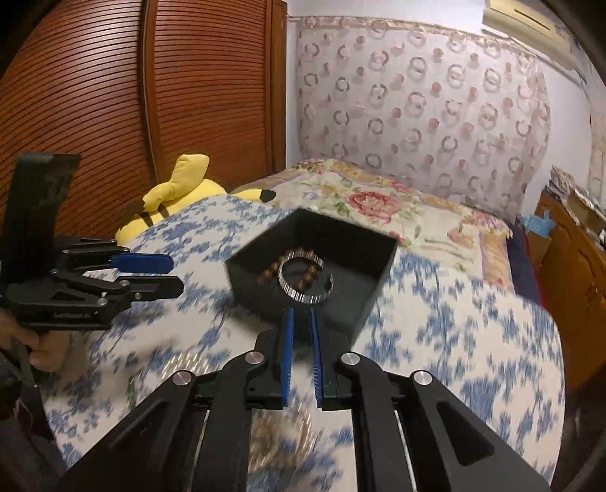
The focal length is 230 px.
Okay, the point at [376, 212] versus the point at [104, 211]: which one's closer to the camera? the point at [104, 211]
Depth to the point at [110, 336], please. 18.5 cm
The point at [306, 232] and the point at [111, 187]: which of them is farther from the lens? the point at [111, 187]
Please tell me the depth of the point at [466, 402] as seen from the camera. 13.7 cm
